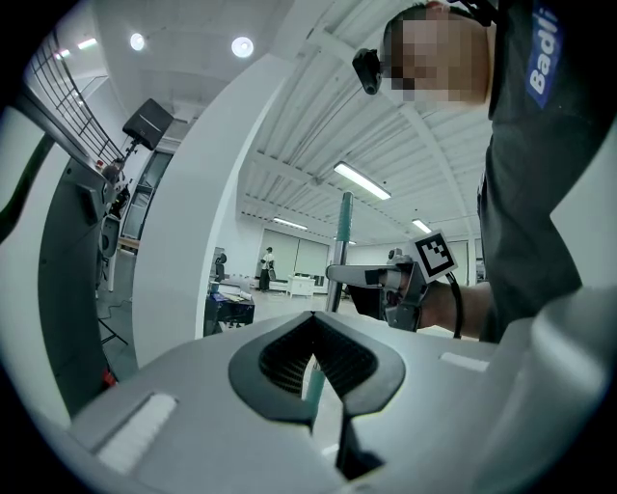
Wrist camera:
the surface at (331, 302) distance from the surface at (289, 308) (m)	3.94
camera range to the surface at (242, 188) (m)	2.95
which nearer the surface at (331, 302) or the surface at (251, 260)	surface at (331, 302)
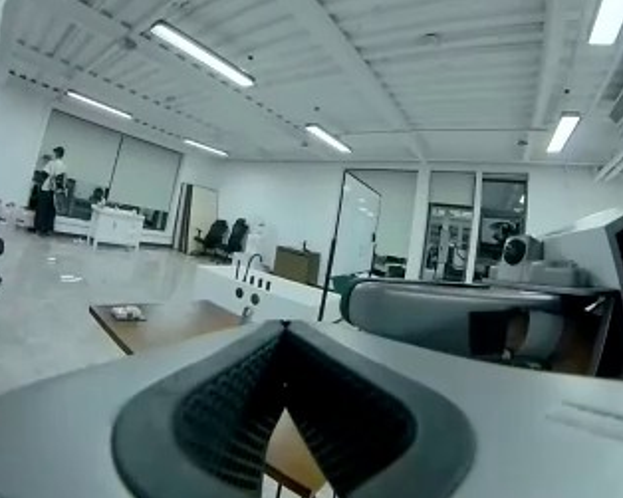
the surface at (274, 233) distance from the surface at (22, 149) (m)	4.95
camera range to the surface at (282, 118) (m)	4.38
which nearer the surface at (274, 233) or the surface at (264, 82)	surface at (264, 82)
